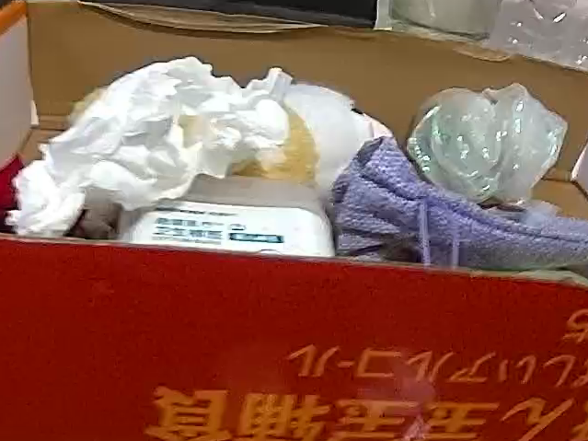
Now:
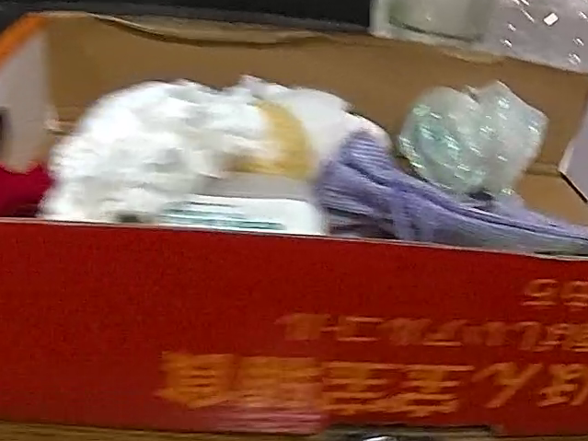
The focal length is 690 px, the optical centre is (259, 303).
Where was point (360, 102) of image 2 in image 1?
[365, 100]
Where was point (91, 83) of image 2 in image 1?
[76, 75]
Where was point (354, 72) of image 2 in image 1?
[360, 68]
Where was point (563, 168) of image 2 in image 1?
[575, 174]
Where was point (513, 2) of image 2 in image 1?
out of view
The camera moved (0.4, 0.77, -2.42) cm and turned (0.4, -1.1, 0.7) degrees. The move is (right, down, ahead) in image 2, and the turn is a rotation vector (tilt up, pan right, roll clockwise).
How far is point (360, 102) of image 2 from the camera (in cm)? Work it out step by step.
Match in image 1: (365, 100)
Lens distortion: too large to triangulate
Depth ~ 37.0 cm
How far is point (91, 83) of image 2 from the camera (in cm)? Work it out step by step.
Match in image 1: (76, 75)
Lens distortion: too large to triangulate
Depth ~ 35.8 cm
